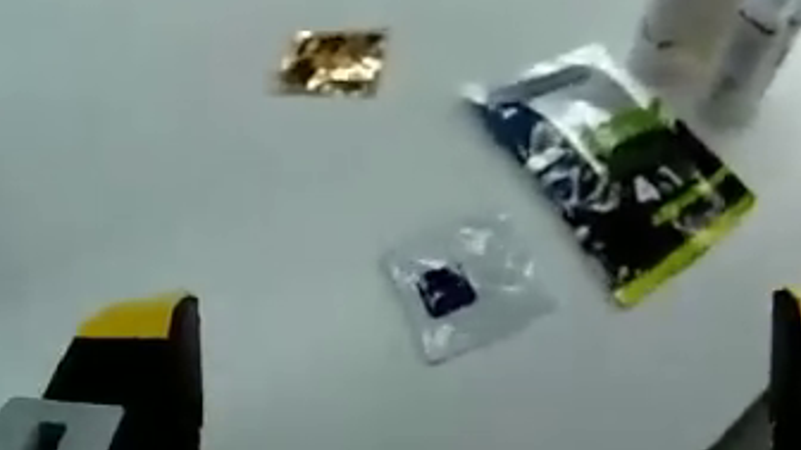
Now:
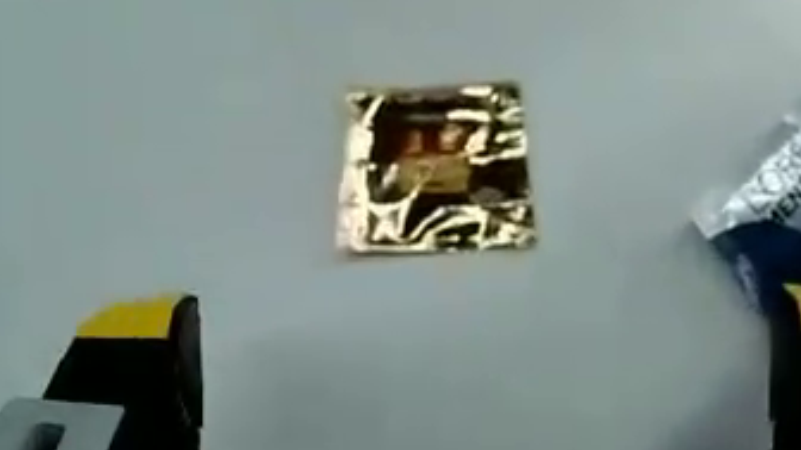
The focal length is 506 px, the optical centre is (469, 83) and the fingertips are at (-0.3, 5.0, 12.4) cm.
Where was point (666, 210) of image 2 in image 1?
[455, 91]
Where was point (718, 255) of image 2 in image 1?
[480, 114]
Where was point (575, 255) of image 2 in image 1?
[395, 106]
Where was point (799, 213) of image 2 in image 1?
[537, 101]
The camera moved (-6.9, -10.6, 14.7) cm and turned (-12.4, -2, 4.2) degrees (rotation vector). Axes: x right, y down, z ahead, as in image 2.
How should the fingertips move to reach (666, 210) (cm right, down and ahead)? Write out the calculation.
Match in image 1: (455, 91)
Lens distortion: significant, but it mostly cancels in the depth
With the camera's turn undone = (455, 91) rotated by (12.4, 2, -4.2) degrees = (469, -19)
Disparity in y = -19 - 210 = -229 px
Pixels from centre = -19 - 83 = -102 px
Depth = (focal length * move down - pixels from centre * move ahead) / disparity = (506 * (-10.6) - (-102) * 14.7) / (-229) = (-5363.6 - (-1499.4)) / (-229) = -3864.2 / (-229) = 16.9 cm
Right of the camera ~ 7.1 cm
Down from the camera ~ 4.6 cm
From the fingertips = (right, down, depth) - fingertips = (7.1, 4.6, 16.9) - (-0.3, 5.0, 12.4) = (7.4, -0.4, 4.5) cm
Between the fingers? no
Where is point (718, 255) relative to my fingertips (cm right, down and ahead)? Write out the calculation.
Match in image 1: (480, 114)
Lens distortion: too large to triangulate
Depth ~ 14.9 cm
Right of the camera ~ 8.4 cm
Down from the camera ~ 5.8 cm
From the fingertips = (right, down, depth) - fingertips = (8.4, 5.8, 14.9) - (-0.3, 5.0, 12.4) = (8.7, 0.8, 2.5) cm
Between the fingers? no
